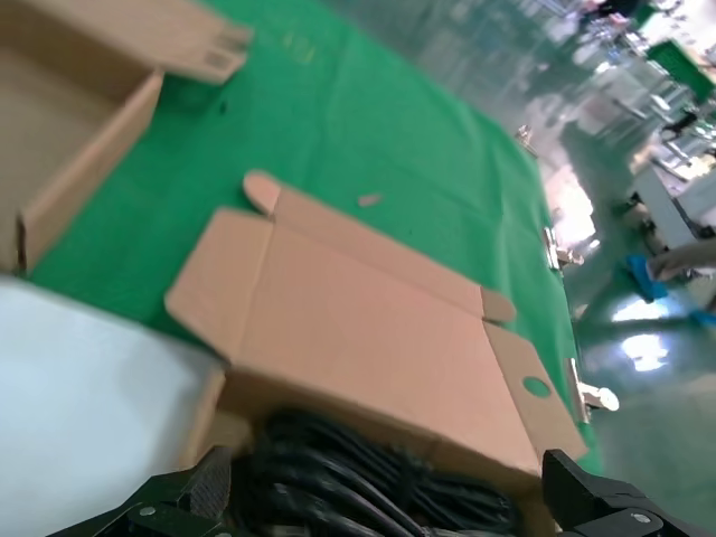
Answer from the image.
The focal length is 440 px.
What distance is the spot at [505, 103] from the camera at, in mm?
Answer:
3264 millimeters.
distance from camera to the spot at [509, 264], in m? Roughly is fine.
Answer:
0.55 meters.
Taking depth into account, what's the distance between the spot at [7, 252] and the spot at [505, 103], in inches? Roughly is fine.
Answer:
138 inches.
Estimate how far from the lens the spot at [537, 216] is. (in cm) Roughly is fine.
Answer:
65 centimeters.
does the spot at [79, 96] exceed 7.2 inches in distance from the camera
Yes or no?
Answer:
Yes.
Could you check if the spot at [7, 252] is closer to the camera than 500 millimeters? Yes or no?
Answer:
Yes.
